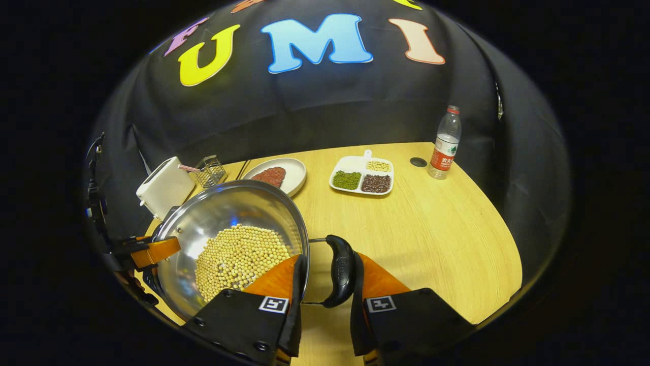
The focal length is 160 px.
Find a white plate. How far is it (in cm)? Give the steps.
Location: (351, 164)
Opposite edges: (334, 167), (393, 176)
Size in pixels = sqrt((393 - 334)^2 + (176 - 167)^2) = 60 px
Physical size ≈ 16.3 cm
Depth = focal length * physical size / size in pixels = 160 * 16.3 / 60 = 43.5 cm
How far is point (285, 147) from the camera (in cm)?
60.4
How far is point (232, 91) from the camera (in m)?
0.425
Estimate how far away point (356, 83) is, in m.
0.434
